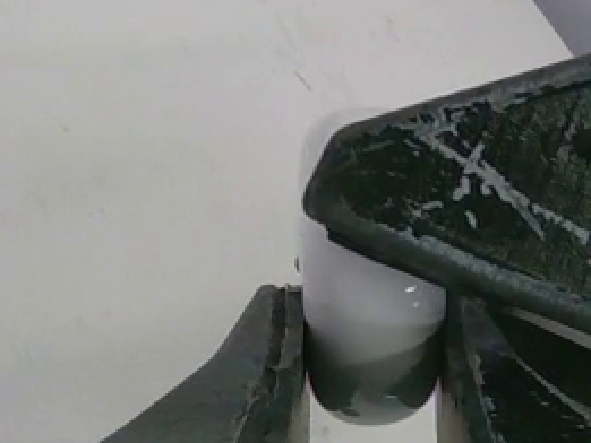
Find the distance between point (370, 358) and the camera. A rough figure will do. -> ~12 cm
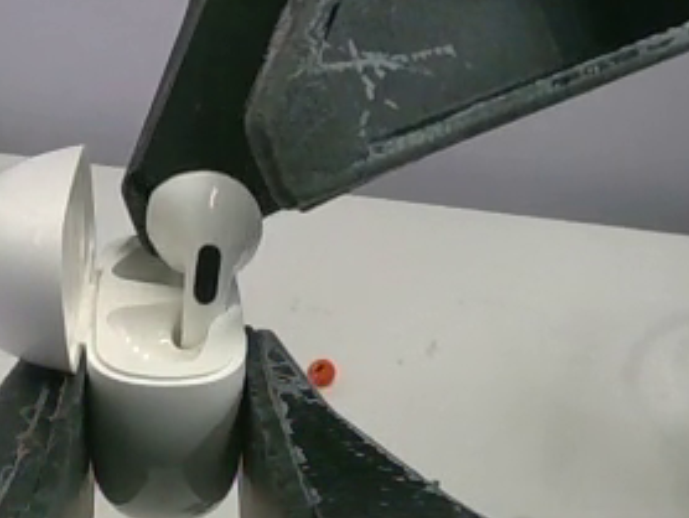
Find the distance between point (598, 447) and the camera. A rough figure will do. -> ~53 cm
